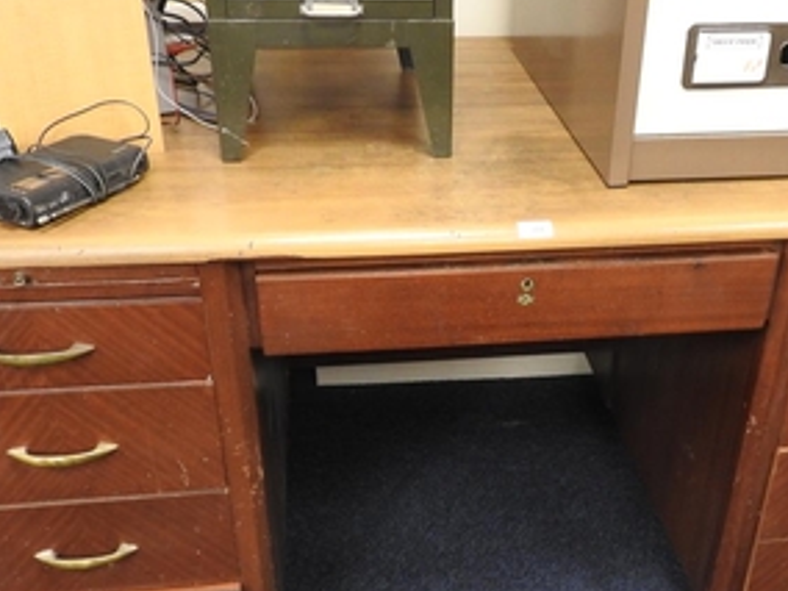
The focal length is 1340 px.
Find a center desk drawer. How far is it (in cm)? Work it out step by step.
Location: (511, 301)
Opposite edges: (262, 317), (772, 284)
Apparent size = √((772 - 262)² + (317 - 284)²) = 511 px
Physical size ≈ 61.5 cm
Distance from the camera = focal length × physical size / apparent size = 1340 × 61.5 / 511 = 161.3 cm
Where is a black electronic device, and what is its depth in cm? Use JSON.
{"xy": [48, 176], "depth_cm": 151.9}
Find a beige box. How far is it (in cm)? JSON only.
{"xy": [764, 6], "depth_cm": 160.2}
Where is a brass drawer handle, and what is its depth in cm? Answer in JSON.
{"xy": [34, 356], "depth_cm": 151.9}
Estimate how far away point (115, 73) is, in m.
1.628
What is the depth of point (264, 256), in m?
1.519
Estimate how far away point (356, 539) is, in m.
2.236
